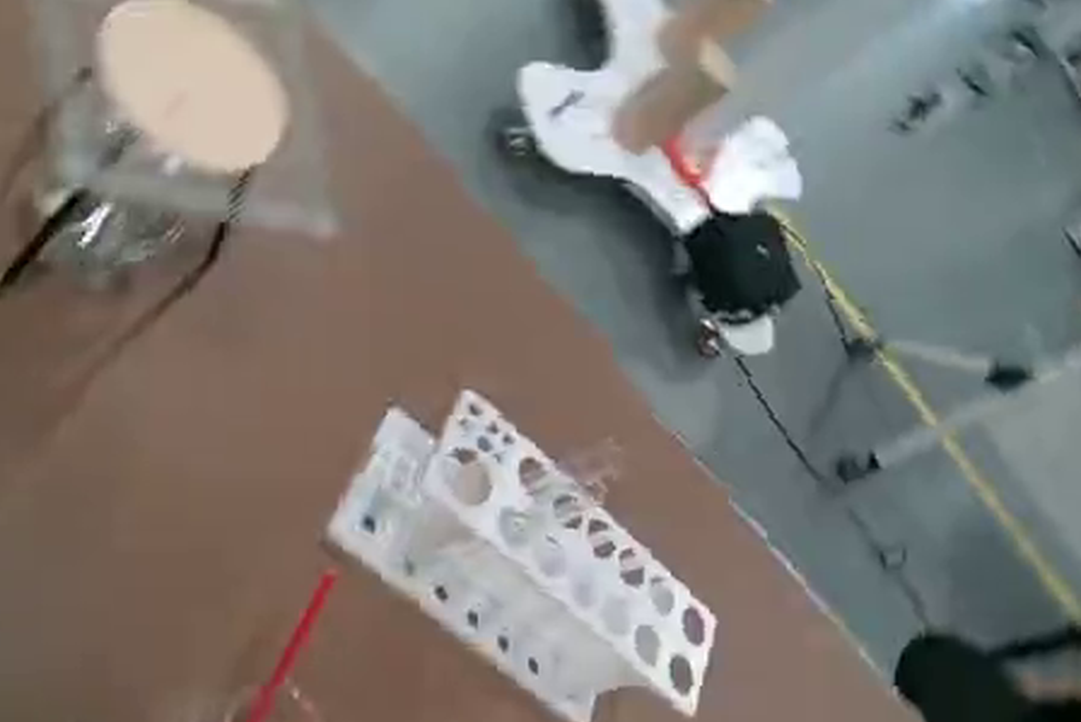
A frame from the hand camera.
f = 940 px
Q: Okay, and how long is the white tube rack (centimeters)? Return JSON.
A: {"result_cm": 24.4}
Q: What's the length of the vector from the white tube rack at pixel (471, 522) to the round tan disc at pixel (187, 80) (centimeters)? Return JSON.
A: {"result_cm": 24.1}
